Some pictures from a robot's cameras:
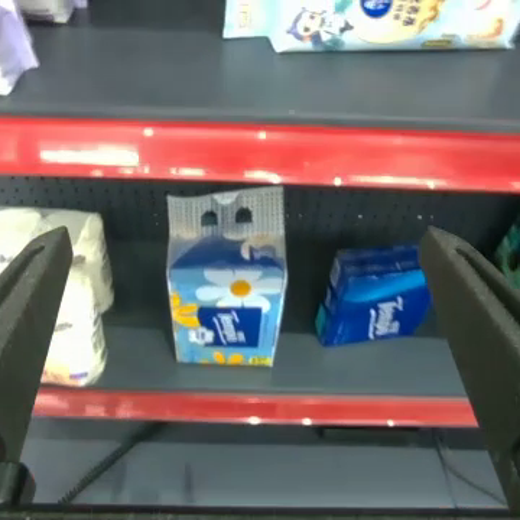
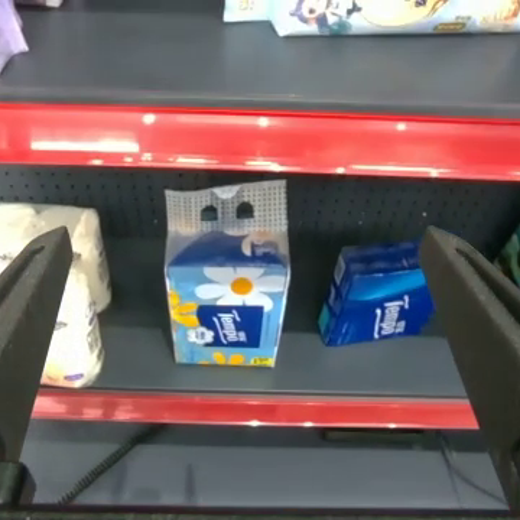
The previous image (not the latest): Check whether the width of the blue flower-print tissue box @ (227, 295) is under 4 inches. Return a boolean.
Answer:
false
